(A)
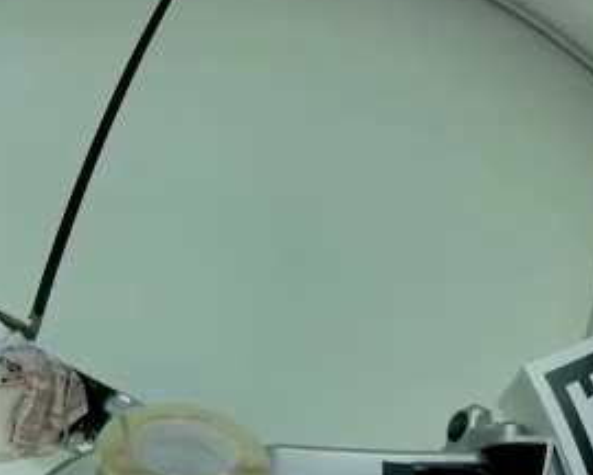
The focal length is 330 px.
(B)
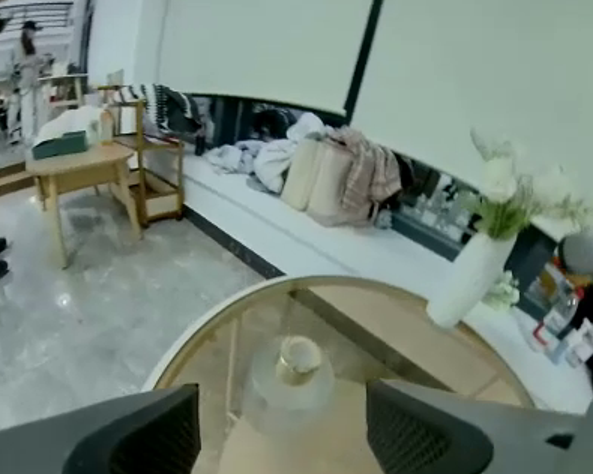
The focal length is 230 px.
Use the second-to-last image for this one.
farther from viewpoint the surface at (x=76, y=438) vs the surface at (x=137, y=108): the surface at (x=137, y=108)
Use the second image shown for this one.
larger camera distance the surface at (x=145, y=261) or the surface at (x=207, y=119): the surface at (x=207, y=119)
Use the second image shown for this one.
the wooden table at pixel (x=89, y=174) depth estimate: 76.1 centimeters
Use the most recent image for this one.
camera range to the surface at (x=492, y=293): 61.4 centimeters
